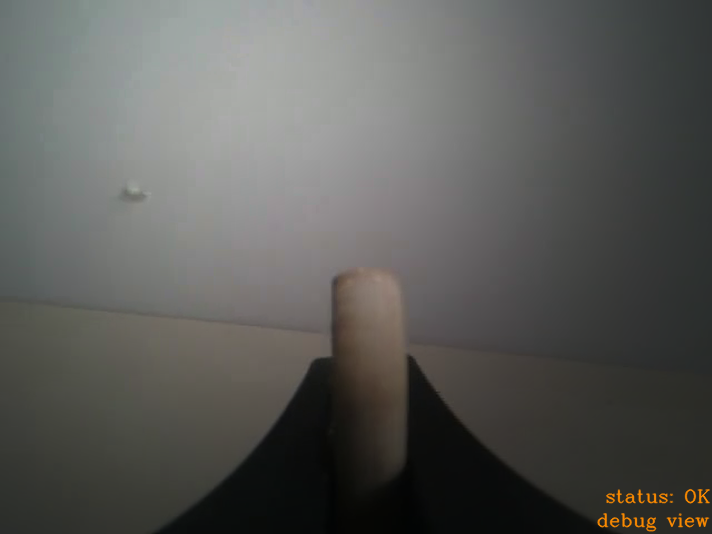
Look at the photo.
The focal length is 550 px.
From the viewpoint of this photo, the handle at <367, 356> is 80 mm away.
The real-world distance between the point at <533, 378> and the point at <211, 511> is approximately 379 mm.
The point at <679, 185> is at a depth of 368 mm.
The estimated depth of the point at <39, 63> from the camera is 463 mm.
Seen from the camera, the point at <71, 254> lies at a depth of 546 mm.
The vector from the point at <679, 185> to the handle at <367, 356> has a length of 362 mm.
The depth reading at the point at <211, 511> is 69 mm.
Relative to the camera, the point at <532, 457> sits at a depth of 337 mm.
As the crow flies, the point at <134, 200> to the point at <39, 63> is 134 mm.
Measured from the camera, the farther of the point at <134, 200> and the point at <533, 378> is the point at <134, 200>.
